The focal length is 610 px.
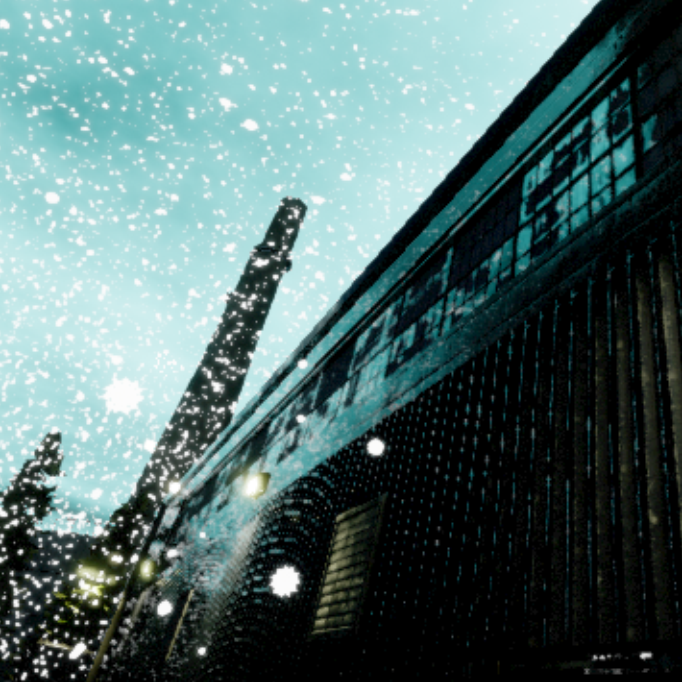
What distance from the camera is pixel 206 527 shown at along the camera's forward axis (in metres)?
12.9

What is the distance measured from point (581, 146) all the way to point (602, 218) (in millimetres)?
1253

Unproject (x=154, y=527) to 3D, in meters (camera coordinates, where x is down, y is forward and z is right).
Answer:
(5.46, 21.13, -5.41)

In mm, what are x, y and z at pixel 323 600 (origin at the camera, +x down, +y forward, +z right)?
(2130, 5652, -80)

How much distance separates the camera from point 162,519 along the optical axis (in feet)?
69.5

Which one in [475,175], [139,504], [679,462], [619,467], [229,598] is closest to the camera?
[679,462]

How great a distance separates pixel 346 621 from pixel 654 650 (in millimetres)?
3117

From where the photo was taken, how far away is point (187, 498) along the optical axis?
18126 mm

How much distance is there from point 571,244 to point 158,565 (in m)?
15.7

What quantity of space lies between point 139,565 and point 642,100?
20.1 m

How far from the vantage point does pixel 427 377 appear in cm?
542

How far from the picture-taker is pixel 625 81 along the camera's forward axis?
4.29 m

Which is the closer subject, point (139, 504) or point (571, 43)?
point (571, 43)

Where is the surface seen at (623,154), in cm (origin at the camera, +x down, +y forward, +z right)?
(-132, 395, 200)

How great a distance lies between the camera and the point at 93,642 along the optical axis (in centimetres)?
5662

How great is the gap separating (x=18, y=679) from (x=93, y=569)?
863cm

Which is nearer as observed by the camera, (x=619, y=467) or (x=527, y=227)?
(x=619, y=467)

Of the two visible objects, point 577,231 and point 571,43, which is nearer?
point 577,231

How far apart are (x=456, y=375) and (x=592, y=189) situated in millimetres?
1790

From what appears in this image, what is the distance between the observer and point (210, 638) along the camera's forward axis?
8.97 metres

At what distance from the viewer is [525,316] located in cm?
416

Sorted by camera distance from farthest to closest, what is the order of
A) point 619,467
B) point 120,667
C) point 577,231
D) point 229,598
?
point 120,667, point 229,598, point 577,231, point 619,467

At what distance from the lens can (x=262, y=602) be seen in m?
7.42
